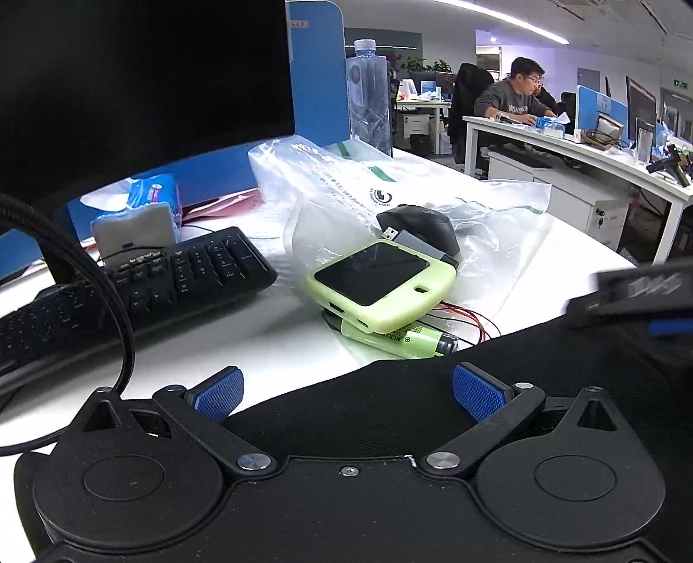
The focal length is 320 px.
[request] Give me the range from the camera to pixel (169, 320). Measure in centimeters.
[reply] 20.5 centimeters
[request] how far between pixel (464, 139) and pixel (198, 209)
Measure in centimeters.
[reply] 217.0 centimeters
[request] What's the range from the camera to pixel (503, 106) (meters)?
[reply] 1.794 meters
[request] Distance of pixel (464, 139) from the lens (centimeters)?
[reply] 206.8 centimeters
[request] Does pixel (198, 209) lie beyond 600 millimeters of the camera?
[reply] no
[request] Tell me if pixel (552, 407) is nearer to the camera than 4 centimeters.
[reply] no
